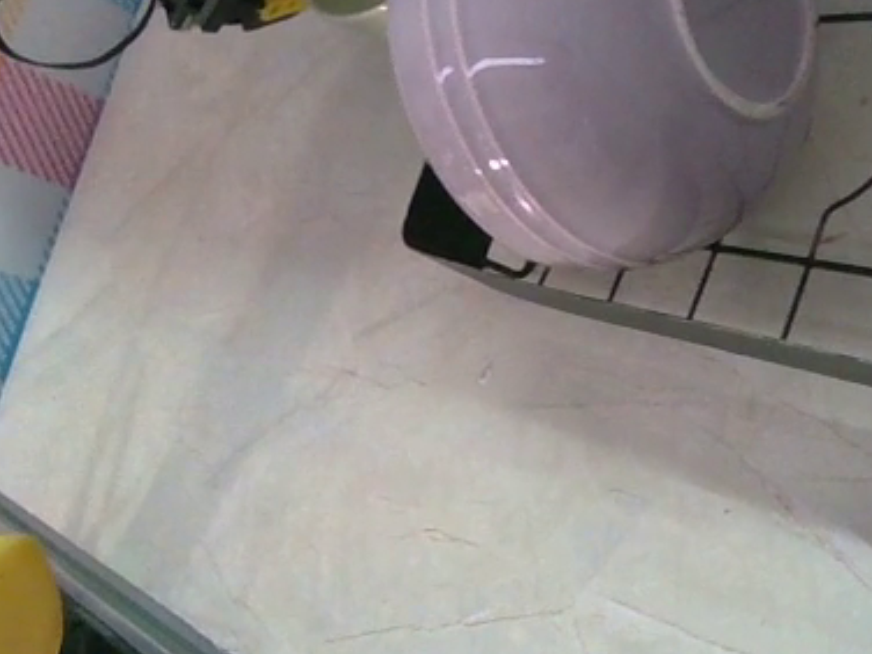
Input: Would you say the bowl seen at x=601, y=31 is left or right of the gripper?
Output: right
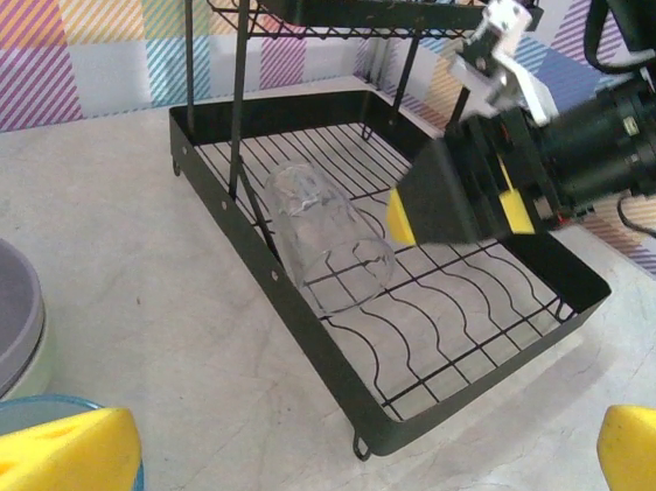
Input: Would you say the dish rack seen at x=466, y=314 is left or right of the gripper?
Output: right
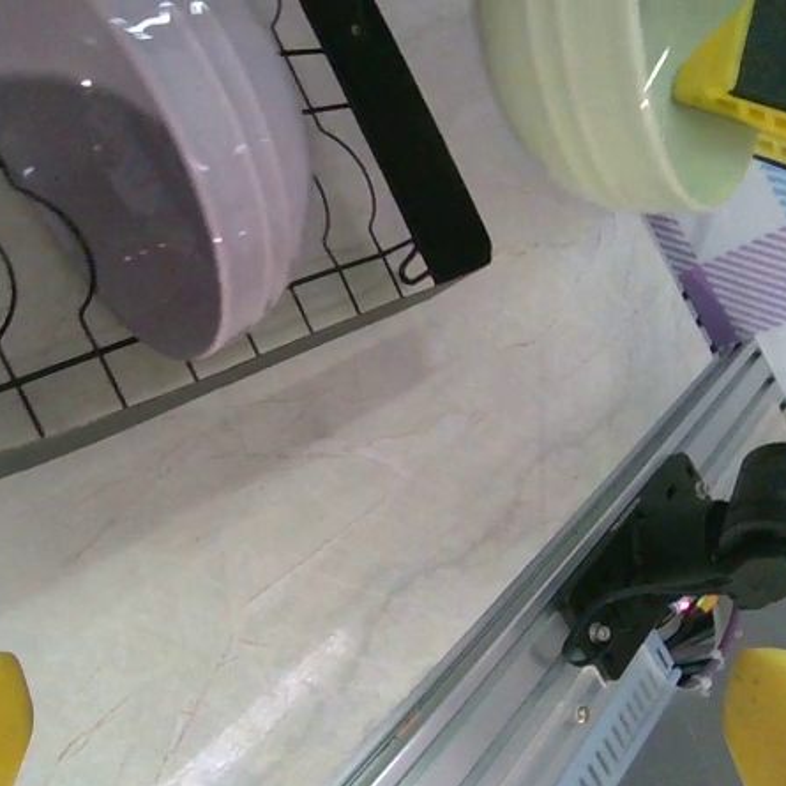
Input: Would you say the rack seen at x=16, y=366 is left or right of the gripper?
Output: left
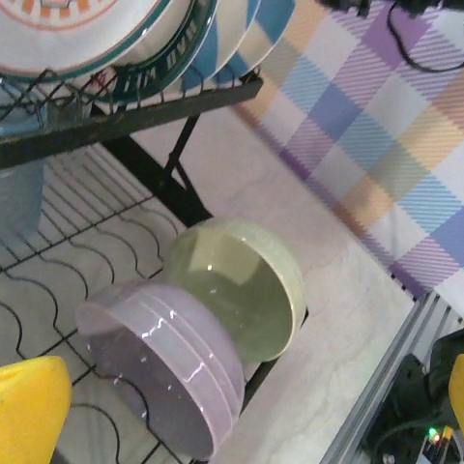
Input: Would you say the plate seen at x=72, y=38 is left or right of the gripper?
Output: left
